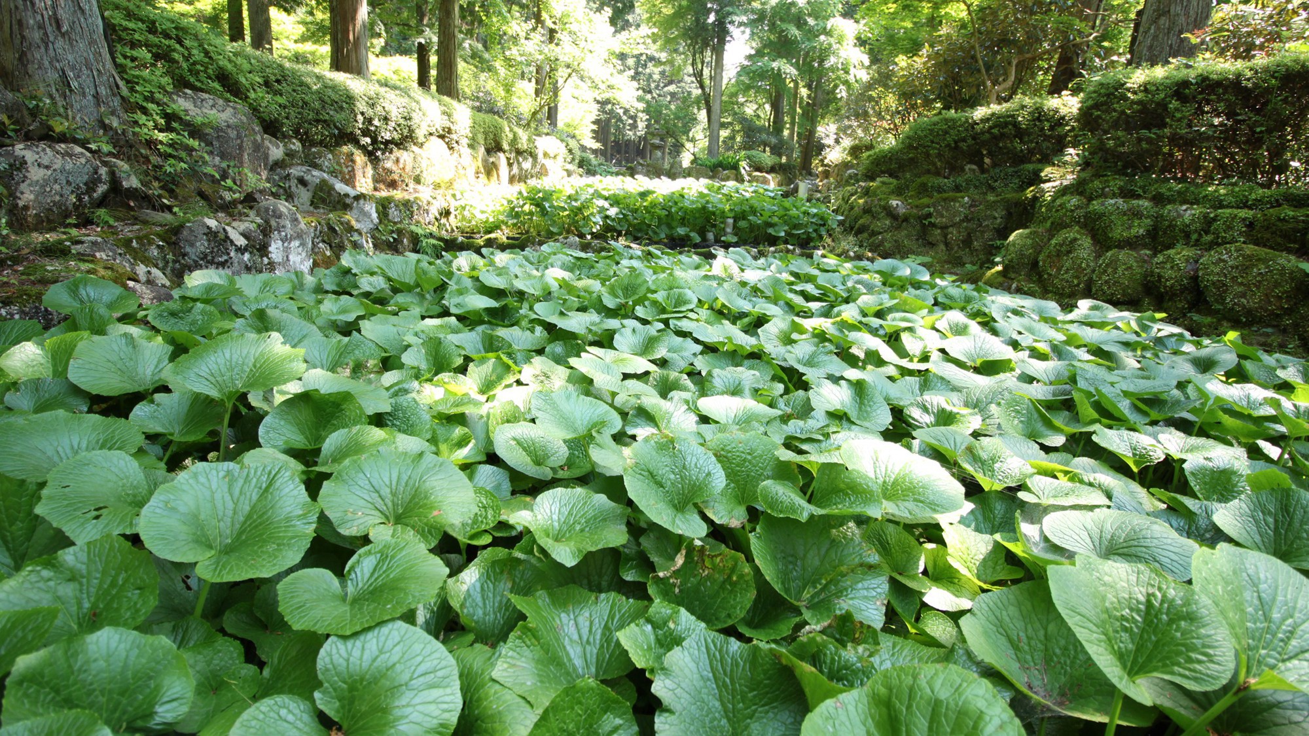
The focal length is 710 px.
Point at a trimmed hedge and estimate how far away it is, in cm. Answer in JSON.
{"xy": [978, 139], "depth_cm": 490.8}
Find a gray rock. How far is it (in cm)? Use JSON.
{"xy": [327, 195], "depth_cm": 357.8}
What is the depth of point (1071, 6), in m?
6.107
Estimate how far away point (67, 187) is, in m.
2.368
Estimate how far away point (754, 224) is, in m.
4.122
